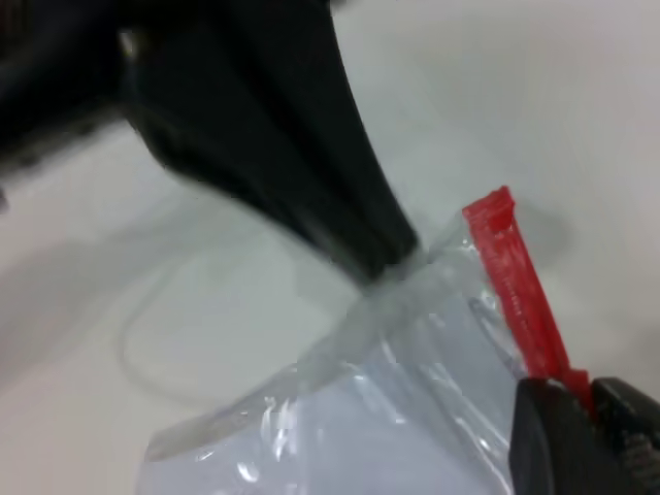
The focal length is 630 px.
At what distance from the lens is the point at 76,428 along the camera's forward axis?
0.932 ft

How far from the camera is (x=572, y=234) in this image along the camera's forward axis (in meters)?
0.235

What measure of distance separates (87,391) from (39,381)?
38 millimetres

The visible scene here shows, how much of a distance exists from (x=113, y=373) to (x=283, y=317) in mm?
91

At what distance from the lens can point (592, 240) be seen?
0.230m

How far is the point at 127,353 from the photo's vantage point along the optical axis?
0.303 m

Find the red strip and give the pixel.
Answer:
(521, 284)

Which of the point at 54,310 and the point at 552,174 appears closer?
the point at 552,174

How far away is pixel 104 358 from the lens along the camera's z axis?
1.012ft

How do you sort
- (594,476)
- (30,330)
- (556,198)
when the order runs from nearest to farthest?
(594,476) < (556,198) < (30,330)

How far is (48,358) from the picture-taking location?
329 mm

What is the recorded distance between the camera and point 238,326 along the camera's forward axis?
27.8cm

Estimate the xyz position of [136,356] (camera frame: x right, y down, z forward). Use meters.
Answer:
(-0.089, 0.049, 0.298)

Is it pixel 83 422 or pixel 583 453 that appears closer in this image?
pixel 583 453

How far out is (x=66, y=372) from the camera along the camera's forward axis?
315mm

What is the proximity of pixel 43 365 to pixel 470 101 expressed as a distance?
0.254 metres

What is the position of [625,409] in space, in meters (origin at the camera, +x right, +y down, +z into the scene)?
(0.054, 0.028, 0.113)

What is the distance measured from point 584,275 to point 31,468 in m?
0.244
